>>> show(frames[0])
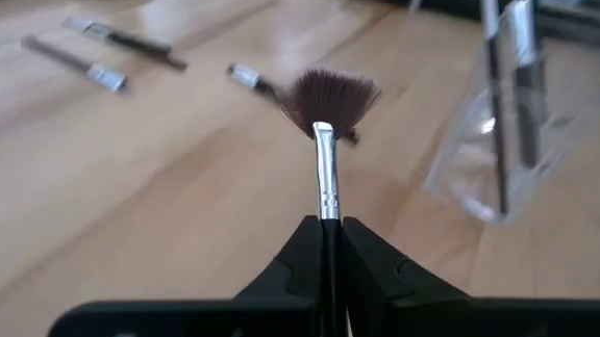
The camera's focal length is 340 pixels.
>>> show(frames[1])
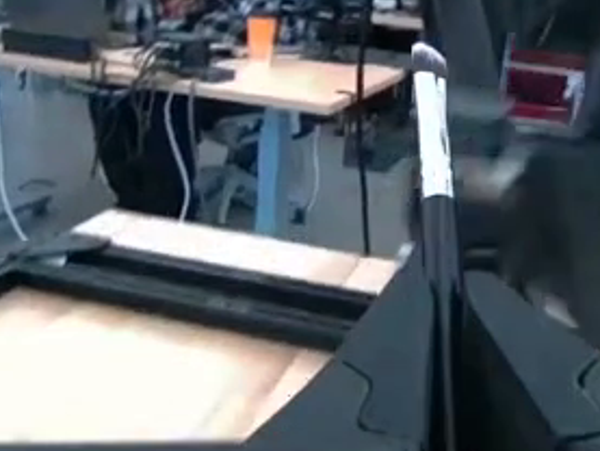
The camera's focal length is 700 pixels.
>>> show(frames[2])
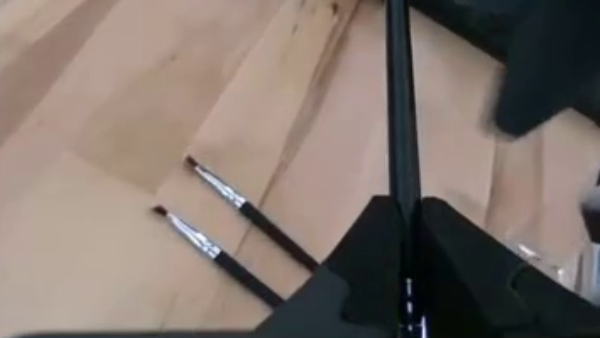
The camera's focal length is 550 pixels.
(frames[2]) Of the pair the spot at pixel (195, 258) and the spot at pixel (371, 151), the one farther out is the spot at pixel (371, 151).
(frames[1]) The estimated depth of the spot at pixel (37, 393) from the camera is 18.7 inches.
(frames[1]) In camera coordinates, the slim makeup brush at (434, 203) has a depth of 4.4 inches.
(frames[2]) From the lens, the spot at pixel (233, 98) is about 12.6 inches away.
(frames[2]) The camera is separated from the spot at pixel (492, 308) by 2.5 inches.
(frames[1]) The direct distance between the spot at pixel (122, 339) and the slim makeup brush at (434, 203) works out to 18.2 inches.
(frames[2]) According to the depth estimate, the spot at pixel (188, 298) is 9.9 inches from the camera.
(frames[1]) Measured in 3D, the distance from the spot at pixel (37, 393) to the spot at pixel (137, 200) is 67.1 inches.
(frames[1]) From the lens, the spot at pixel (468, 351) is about 3.6 inches away.
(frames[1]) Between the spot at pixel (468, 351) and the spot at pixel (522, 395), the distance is 0.8 inches.
